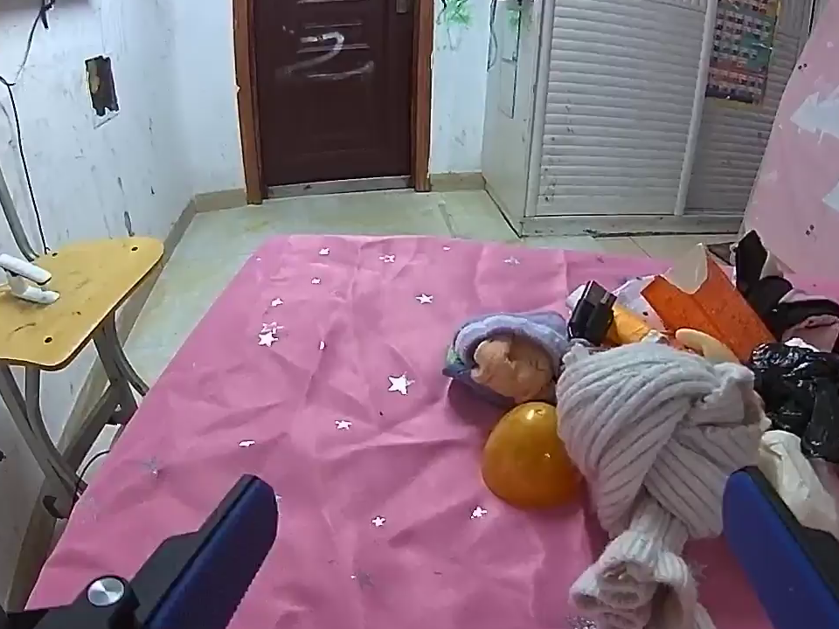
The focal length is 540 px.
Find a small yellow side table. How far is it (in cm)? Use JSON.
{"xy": [65, 300], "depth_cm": 65.0}
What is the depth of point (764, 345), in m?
0.23
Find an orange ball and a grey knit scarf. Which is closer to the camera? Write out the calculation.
Orange ball: pixel (532, 453), depth ≈ 20.1 cm
Grey knit scarf: pixel (655, 458), depth ≈ 16.5 cm
Depths: 16.5 < 20.1
Closer: grey knit scarf
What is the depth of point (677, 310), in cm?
25.0
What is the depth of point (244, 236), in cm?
208.2
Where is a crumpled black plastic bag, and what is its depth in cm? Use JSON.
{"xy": [821, 401], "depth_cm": 19.2}
